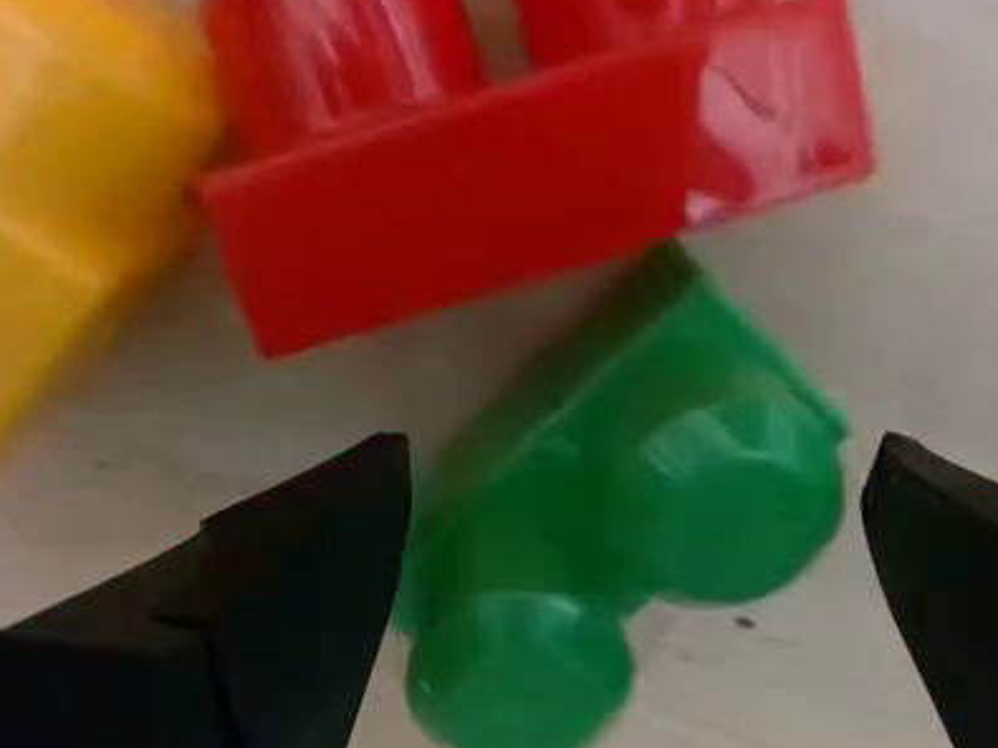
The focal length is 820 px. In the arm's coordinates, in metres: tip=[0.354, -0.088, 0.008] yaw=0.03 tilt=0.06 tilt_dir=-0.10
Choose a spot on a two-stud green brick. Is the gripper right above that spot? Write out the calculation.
Two-stud green brick: at (615, 494)
Where the gripper would land: (643, 460)
Error right in the image ≈ -0.005 m
Error up in the image ≈ 0.006 m (measured in the arm's xy plane; from this camera angle, the point appears below the landing spot)
Image right, in the arm's axes = (cos(yaw), sin(yaw)) = (cos(0.03), sin(0.03)) = (1.000, 0.030)
Image up, in the arm's axes = (-sin(yaw), cos(yaw)) = (-0.030, 1.000)
Move = error right · image right + error up · image up = -0.005 · (1.000, 0.030) + 0.006 · (-0.030, 1.000) = (-0.005, 0.006) m
Goal = tip + move = (0.354, -0.088) + (-0.005, 0.006) = (0.349, -0.082) m
Length of the move = √((-0.005)² + 0.006²) = 0.008 m
Lined up (within 0.02 m)? 0.008 < 0.02, so yes
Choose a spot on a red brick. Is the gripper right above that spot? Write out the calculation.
Red brick: at (541, 130)
Where the gripper would land: (643, 460)
Error right in the image ≈ -0.013 m
Error up in the image ≈ 0.044 m
Image right, in the arm's axes = (cos(yaw), sin(yaw)) = (cos(0.03), sin(0.03)) = (1.000, 0.030)
Image up, in the arm's axes = (-sin(yaw), cos(yaw)) = (-0.030, 1.000)
Move = error right · image right + error up · image up = -0.013 · (1.000, 0.030) + 0.044 · (-0.030, 1.000) = (-0.014, 0.044) m
Goal = tip + move = (0.354, -0.088) + (-0.014, 0.044) = (0.340, -0.044) m
Length of the move = √((-0.014)² + 0.044²) = 0.046 m
Lined up (within 0.02 m)? 0.046 ≥ 0.02, so no
